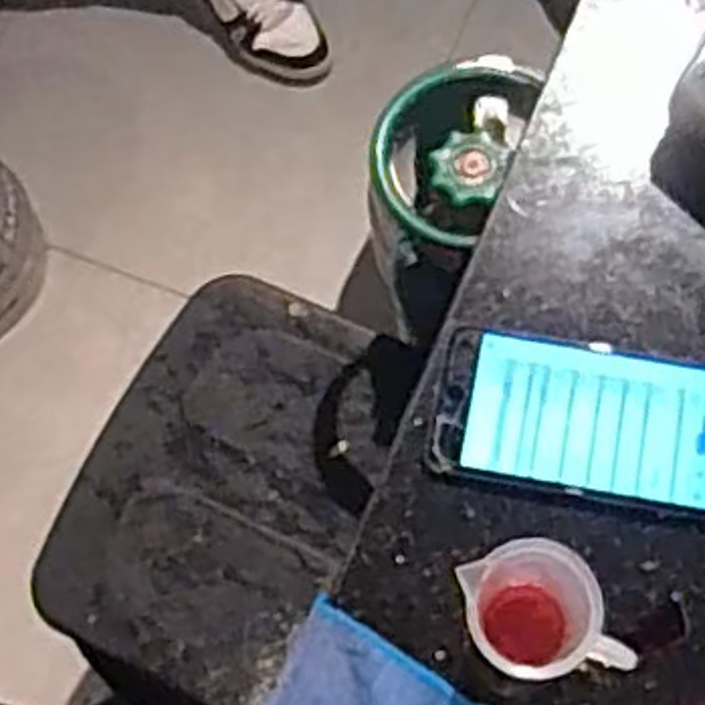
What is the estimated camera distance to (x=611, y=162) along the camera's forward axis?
0.595m

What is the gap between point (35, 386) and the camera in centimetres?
139.2

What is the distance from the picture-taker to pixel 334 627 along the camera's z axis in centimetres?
53.0

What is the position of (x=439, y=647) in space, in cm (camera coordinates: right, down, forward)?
(4.0, 13.4, 52.8)

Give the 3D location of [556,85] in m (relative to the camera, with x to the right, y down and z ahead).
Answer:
(0.110, -0.144, 0.609)

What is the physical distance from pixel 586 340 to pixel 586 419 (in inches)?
1.71

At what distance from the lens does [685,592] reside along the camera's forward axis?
524 mm

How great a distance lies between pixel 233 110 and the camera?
4.873 feet

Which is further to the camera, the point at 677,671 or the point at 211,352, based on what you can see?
the point at 211,352

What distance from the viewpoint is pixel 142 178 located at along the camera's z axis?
4.826ft

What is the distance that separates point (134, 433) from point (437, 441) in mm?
443

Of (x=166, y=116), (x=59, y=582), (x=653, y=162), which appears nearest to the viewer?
(x=653, y=162)

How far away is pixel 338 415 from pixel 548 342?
378 millimetres

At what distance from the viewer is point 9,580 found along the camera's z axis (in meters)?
1.309

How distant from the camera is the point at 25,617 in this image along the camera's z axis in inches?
50.74

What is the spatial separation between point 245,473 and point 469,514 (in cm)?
40.1

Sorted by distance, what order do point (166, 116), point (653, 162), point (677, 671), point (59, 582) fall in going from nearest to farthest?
1. point (677, 671)
2. point (653, 162)
3. point (59, 582)
4. point (166, 116)

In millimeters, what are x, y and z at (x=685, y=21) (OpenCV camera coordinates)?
(183, -182, 615)

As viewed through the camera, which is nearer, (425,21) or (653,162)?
(653,162)

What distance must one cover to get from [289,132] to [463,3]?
0.975 feet

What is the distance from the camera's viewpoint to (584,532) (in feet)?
1.763

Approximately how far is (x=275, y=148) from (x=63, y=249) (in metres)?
0.288
